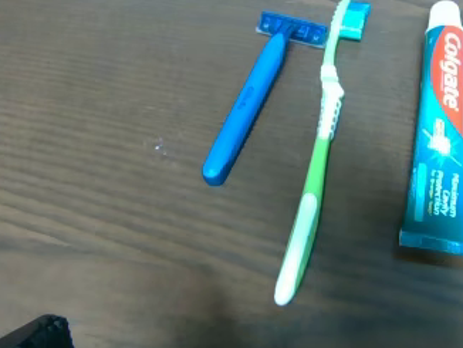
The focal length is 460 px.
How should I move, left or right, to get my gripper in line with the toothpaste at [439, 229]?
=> right
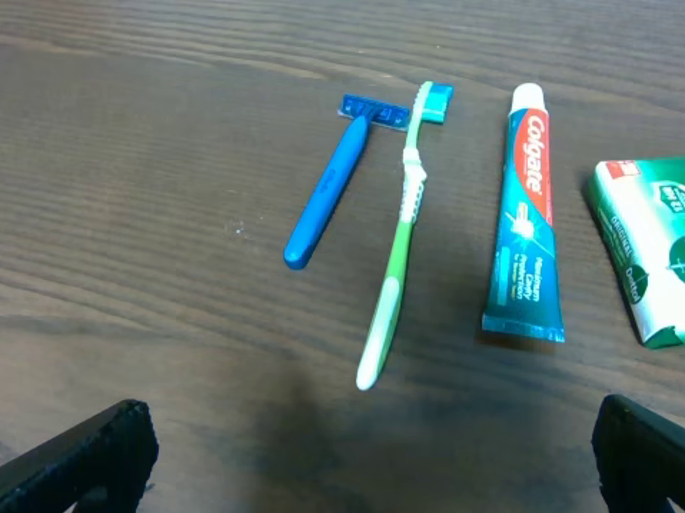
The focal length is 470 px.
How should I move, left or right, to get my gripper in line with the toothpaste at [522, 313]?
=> right
